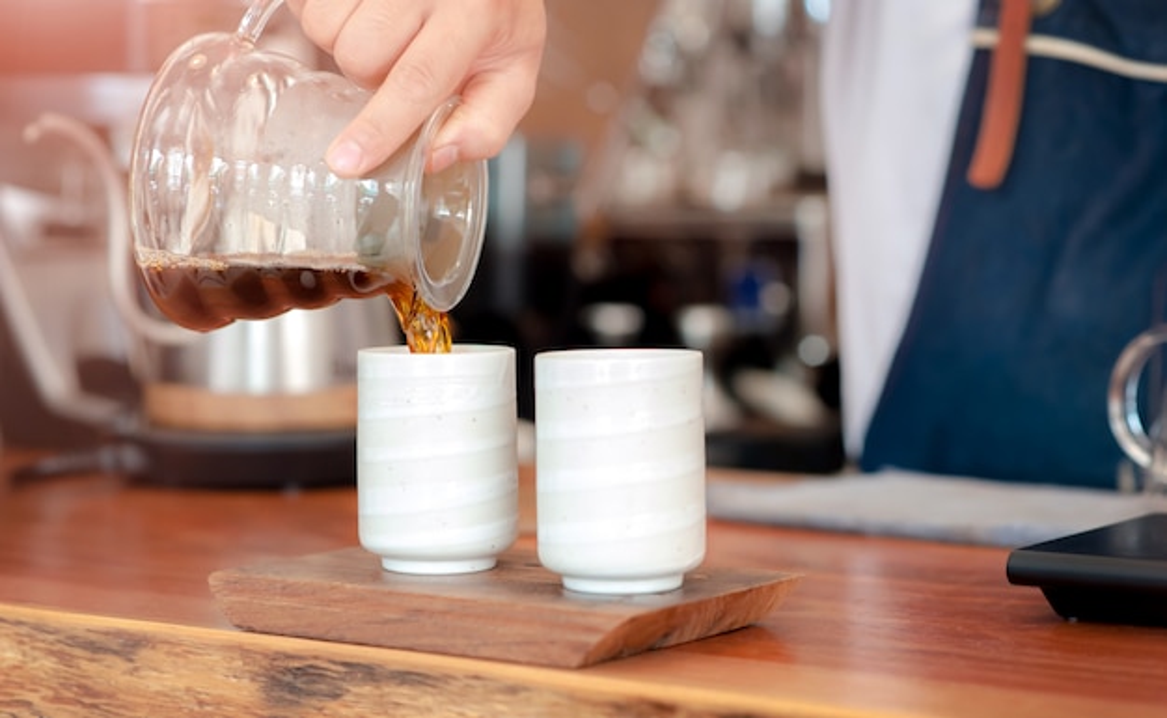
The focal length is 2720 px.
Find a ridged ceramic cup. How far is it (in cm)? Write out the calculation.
Location: (619, 467)
Edges: (616, 349), (623, 593)
Size in the image = √((623 - 616)² + (593 - 349)²) = 244 px
True size ≈ 9.5 cm
Depth = focal length × true size / size in the image = 2720 × 9.5 / 244 = 105.9 cm
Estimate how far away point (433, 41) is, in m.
1.158
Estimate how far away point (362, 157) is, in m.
1.110
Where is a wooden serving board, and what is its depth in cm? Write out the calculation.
Location: (485, 610)
Edges: (217, 599), (770, 610)
Size in the image = √((770 - 217)² + (610 - 599)²) = 553 px
True size ≈ 21.9 cm
Depth = focal length × true size / size in the image = 2720 × 21.9 / 553 = 107.7 cm
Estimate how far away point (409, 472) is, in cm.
111.7
